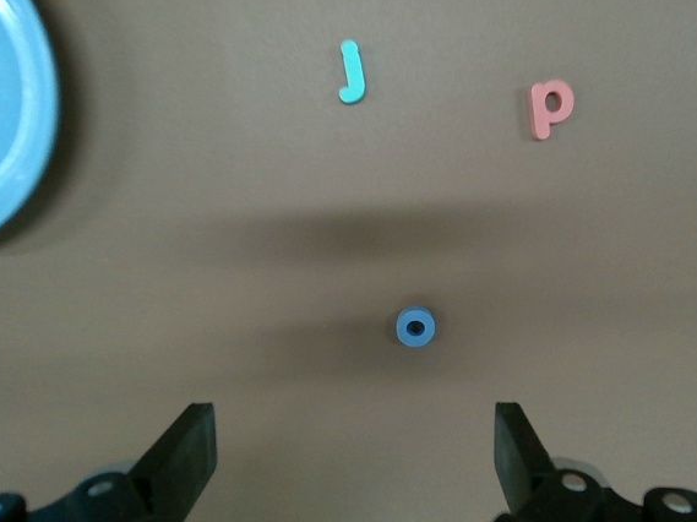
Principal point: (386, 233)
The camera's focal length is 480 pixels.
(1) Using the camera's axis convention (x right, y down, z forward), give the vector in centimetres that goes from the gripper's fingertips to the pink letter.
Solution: (10.3, -13.2, 11.8)
